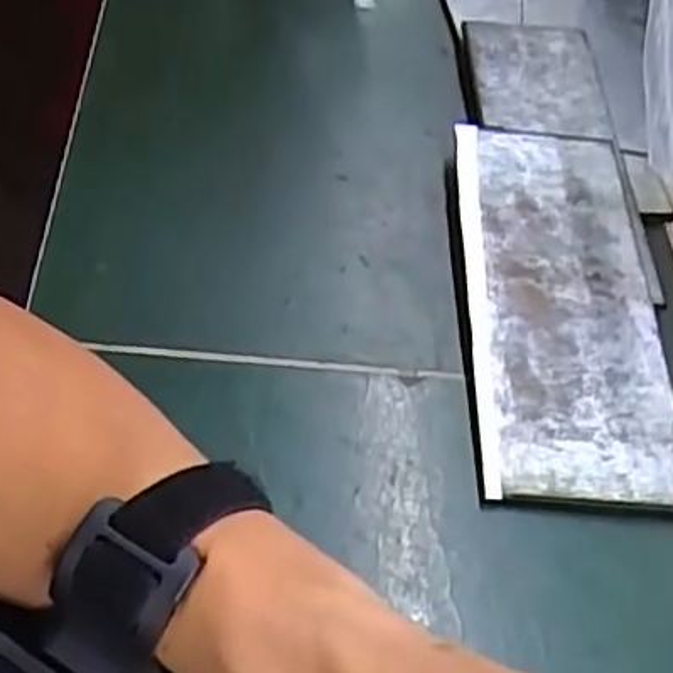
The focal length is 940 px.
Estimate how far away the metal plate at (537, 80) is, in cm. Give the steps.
Edges: (468, 78), (599, 79)
True size: about 7.2 cm
Apparent size = sqrt((599 - 468)^2 + (79 - 78)^2) = 131 px
Depth = focal length * true size / apparent size = 940 * 7.2 / 131 = 51.7 cm
